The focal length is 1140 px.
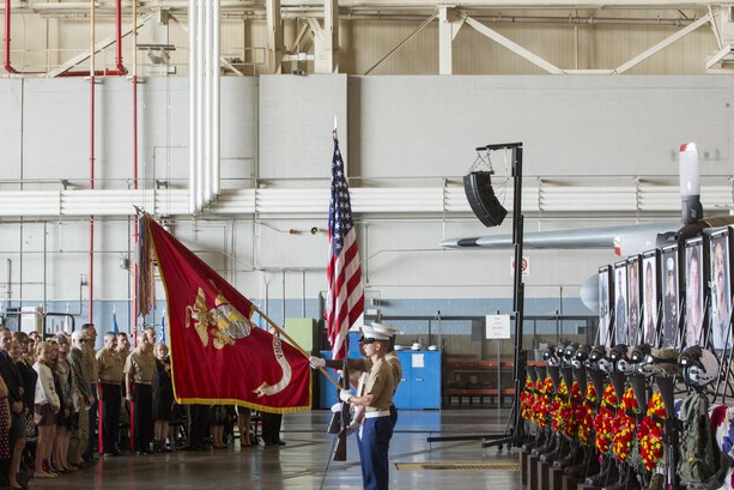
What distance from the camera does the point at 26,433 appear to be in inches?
477

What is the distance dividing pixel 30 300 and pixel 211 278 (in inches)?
616

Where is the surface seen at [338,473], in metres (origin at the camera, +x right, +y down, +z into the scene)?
(-0.35, 2.77, 13.77)

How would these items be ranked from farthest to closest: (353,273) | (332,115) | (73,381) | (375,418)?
(332,115), (73,381), (353,273), (375,418)

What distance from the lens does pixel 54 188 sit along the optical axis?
25835mm

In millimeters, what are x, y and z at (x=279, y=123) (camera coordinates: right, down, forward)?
(-1969, -2723, 25666)

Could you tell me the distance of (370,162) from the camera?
1023 inches

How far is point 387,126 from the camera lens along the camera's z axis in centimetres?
2599

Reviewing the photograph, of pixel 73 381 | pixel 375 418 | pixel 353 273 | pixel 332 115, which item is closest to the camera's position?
pixel 375 418

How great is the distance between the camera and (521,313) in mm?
14778

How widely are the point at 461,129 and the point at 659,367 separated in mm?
18273

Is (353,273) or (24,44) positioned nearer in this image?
(353,273)

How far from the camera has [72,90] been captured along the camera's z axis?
25.8 m

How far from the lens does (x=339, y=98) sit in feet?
83.9

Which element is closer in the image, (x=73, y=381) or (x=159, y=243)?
(x=159, y=243)

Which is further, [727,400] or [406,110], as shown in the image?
[406,110]

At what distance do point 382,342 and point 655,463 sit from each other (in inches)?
111

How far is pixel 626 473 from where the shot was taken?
8488mm

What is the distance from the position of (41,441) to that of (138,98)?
1372 cm

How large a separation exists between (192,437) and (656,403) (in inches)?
409

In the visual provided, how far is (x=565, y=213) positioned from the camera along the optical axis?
1013 inches

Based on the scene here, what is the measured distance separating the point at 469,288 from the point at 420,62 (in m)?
5.78

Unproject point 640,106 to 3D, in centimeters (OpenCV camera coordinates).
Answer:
(618, -315, 2591)
